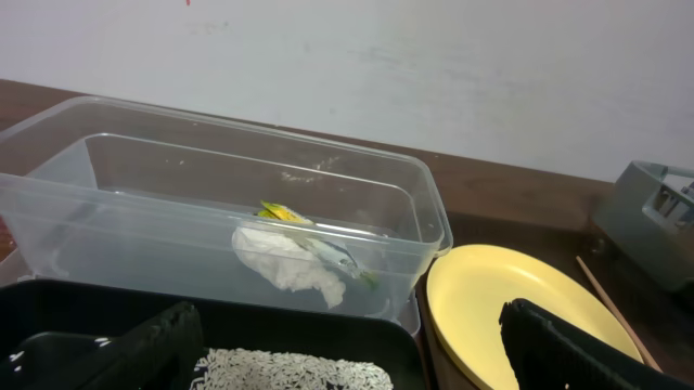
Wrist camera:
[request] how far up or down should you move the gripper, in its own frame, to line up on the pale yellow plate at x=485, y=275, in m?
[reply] Down by 0.165 metres.
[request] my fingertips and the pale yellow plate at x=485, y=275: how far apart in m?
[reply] 0.312 metres.
